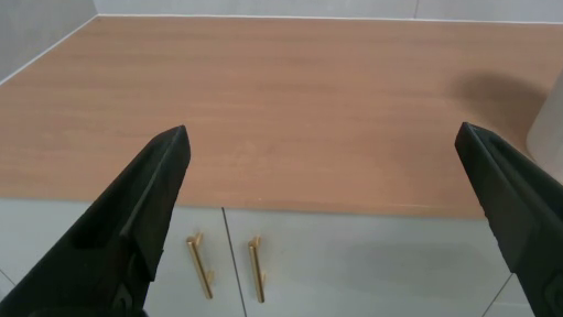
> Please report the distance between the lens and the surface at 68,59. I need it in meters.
0.733 meters
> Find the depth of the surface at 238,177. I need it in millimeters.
458 millimeters
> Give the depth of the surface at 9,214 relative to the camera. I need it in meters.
0.483 meters
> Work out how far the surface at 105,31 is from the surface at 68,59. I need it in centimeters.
15.0 centimeters
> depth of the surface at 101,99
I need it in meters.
0.614 meters
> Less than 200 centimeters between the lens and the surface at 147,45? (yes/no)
yes
